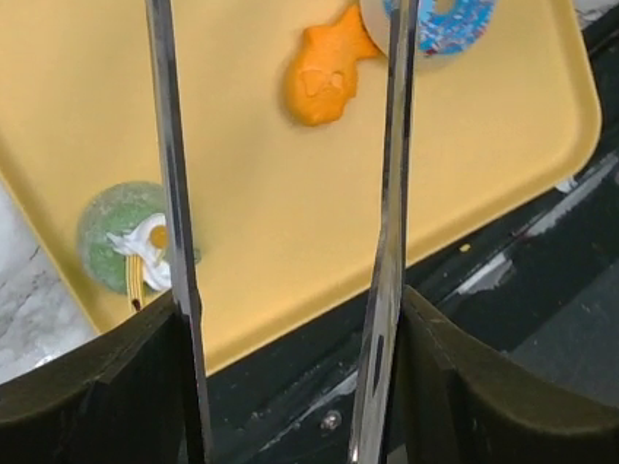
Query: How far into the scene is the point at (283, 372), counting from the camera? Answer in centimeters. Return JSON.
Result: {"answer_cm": 32.9}
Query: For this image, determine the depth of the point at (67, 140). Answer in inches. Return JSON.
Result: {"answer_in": 10.6}
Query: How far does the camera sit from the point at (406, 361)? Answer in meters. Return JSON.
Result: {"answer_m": 0.125}
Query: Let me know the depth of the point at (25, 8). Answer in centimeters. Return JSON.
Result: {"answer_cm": 25.3}
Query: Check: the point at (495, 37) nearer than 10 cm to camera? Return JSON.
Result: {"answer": false}
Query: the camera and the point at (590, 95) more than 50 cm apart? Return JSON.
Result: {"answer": false}
